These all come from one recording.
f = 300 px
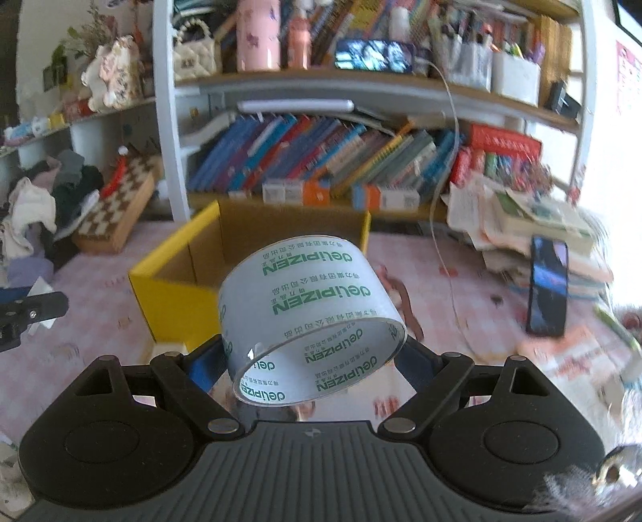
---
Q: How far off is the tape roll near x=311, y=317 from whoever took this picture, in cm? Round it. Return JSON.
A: {"value_cm": 9}
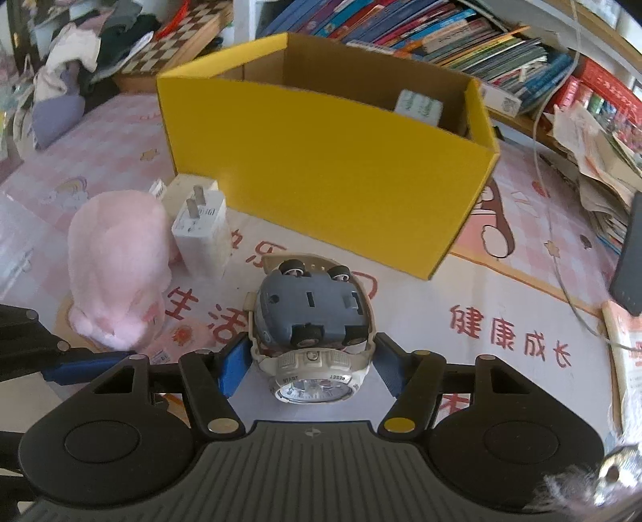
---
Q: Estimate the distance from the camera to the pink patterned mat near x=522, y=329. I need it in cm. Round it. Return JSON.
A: {"value_cm": 20}
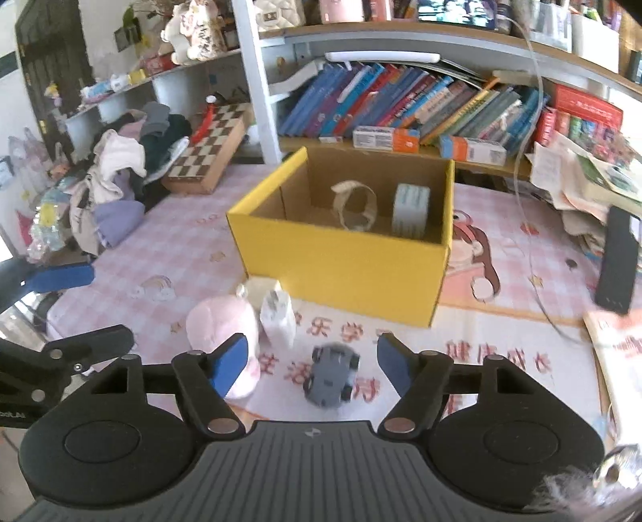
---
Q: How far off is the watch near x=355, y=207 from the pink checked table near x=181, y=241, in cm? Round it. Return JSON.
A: {"value_cm": 32}
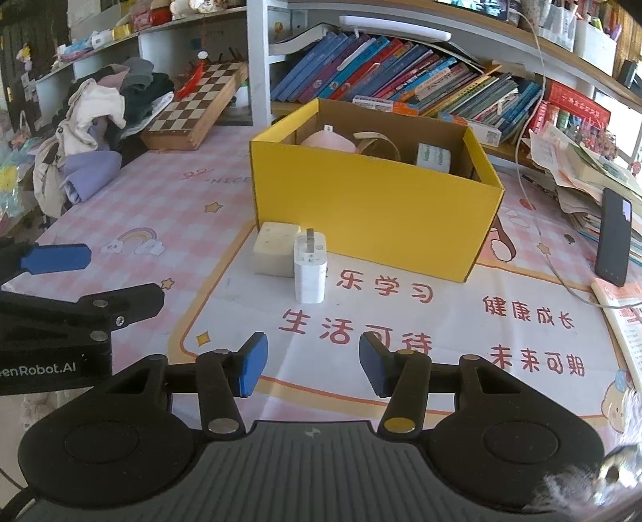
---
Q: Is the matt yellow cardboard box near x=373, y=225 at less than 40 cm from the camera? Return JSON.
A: {"value": true}
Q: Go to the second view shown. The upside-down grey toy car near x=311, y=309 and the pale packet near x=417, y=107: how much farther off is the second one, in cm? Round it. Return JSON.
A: {"value_cm": 13}
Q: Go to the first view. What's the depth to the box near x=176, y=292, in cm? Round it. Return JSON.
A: {"value_cm": 26}
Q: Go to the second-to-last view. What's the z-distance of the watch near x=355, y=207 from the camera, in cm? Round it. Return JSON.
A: {"value_cm": 50}
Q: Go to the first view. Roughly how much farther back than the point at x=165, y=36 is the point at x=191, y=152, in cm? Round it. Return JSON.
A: {"value_cm": 22}
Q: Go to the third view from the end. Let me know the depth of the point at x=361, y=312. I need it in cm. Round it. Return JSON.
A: {"value_cm": 13}
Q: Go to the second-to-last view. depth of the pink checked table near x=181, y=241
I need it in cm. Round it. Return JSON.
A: {"value_cm": 51}
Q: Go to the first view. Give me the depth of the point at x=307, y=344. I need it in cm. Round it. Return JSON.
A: {"value_cm": 14}
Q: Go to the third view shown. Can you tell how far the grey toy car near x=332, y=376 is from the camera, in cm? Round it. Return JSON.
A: {"value_cm": 25}
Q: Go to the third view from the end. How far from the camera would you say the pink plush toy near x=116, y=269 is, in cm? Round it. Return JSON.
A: {"value_cm": 13}
